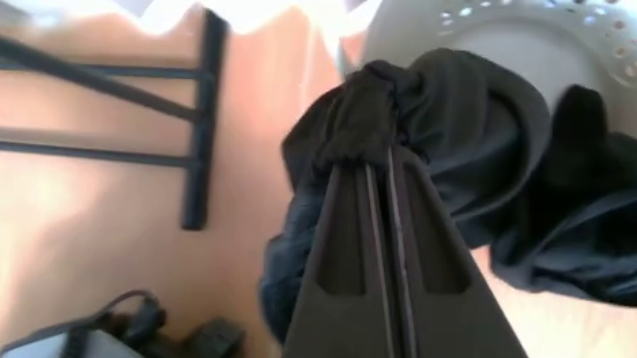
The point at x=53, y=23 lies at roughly 928 mm from the camera.
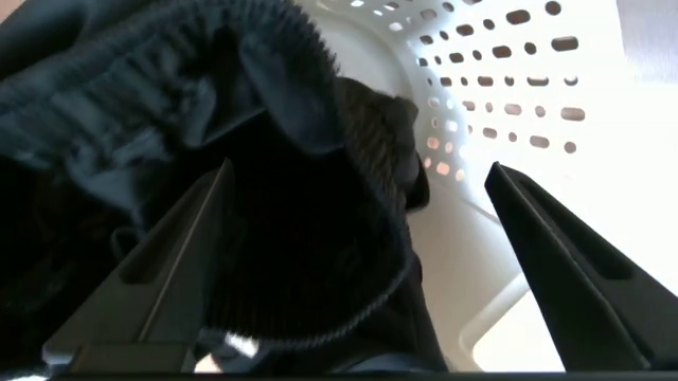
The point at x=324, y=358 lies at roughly 226 mm from the camera.
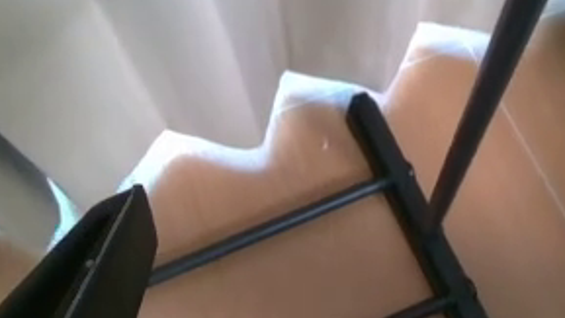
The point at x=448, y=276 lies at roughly 719 mm from the camera.
